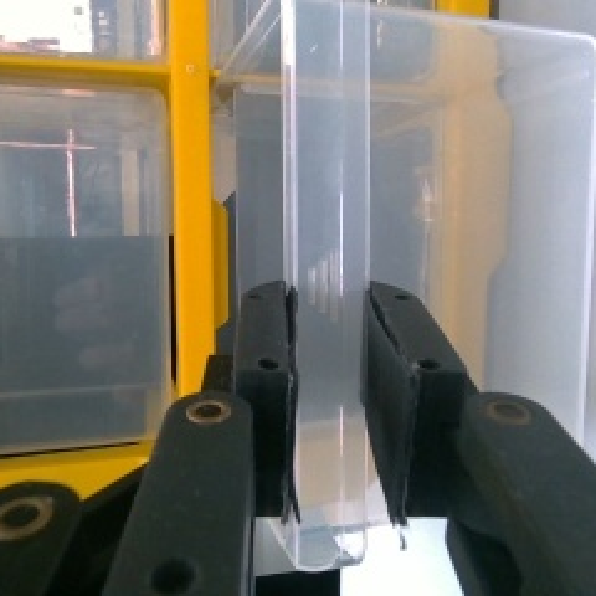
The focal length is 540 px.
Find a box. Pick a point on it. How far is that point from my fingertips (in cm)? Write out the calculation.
Where the fingertips would meet: pixel (314, 333), depth: about 11.4 cm
Box: pixel (18, 167), depth: about 16.3 cm
Forward = object depth - fingertip depth = 16.3 - 11.4 = 4.9 cm
Right of the fingertips: about -8.5 cm
Down from the fingertips: about -4.7 cm
Straight-line distance = sqrt(forward^2 + right^2 + down^2) = sqrt(4.9^2 + (-8.5)^2 + (-4.7)^2) = 10.9 cm
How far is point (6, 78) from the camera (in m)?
0.156
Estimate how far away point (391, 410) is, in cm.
7.7
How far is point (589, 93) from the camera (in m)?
0.151
